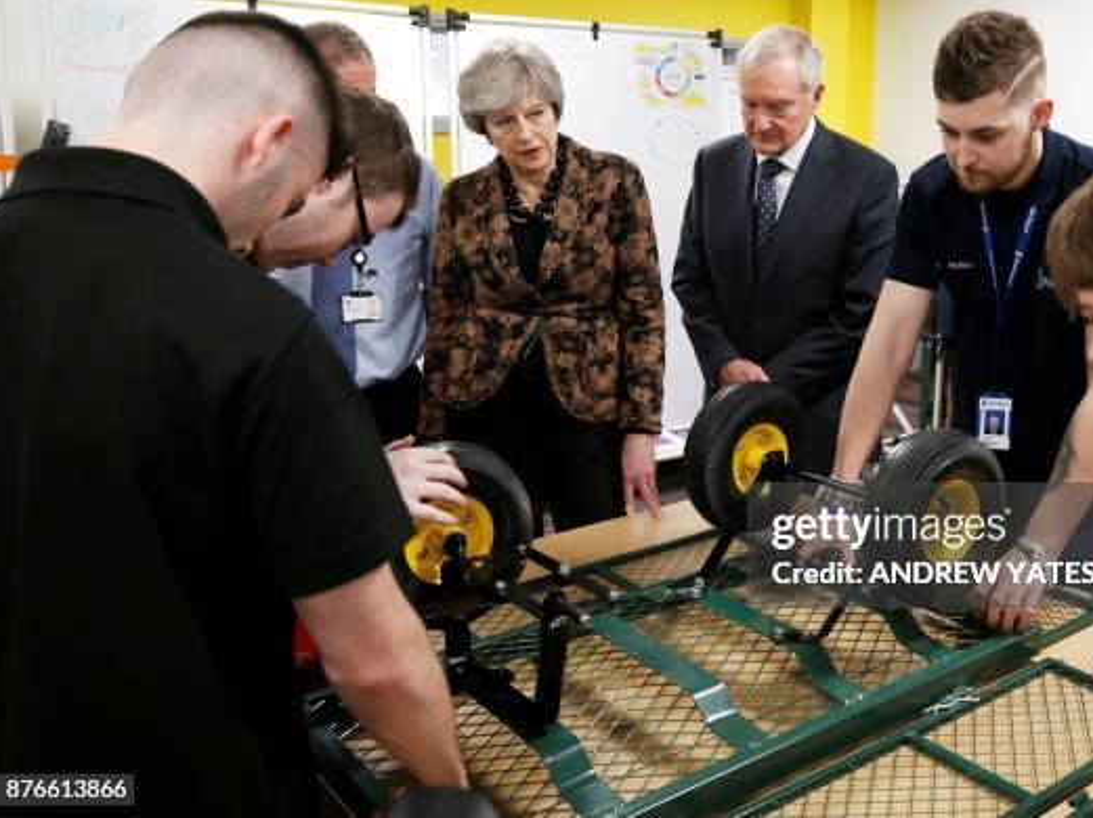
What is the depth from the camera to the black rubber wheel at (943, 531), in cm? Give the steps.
Edge pixels: (935, 428), (935, 612)
Real span across the line of sight ~ 31.5 cm
Span in the image = 612 - 428 = 184 px
Focal length ~ 1010 px
Distance = focal length * real span / span in the image = 1010 * 31.5 / 184 = 172.9 cm
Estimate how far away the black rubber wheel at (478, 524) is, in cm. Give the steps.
Edge pixels: (457, 441), (457, 610)
Real span across the line of sight ~ 27.3 cm
Span in the image = 610 - 441 = 169 px
Distance = focal length * real span / span in the image = 1010 * 27.3 / 169 = 163.2 cm
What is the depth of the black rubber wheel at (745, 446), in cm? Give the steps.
Edge pixels: (740, 383), (740, 532)
Real span across the line of sight ~ 27.8 cm
Span in the image = 532 - 383 = 149 px
Distance = focal length * real span / span in the image = 1010 * 27.8 / 149 = 188.4 cm
